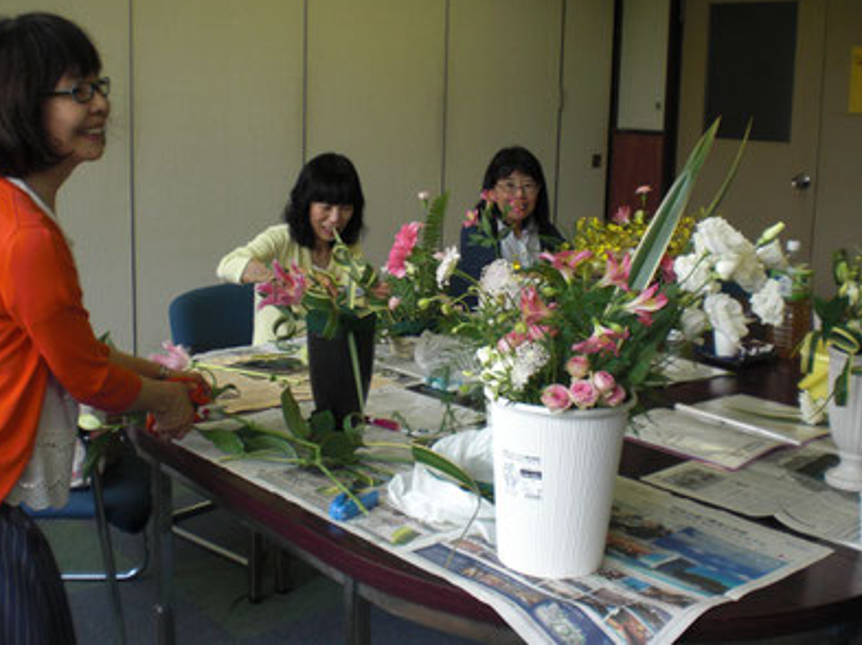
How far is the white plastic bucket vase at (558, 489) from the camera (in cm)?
141.9
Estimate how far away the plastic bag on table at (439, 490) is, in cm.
168.7
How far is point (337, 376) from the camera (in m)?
2.051
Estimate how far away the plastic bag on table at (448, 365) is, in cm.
248.8
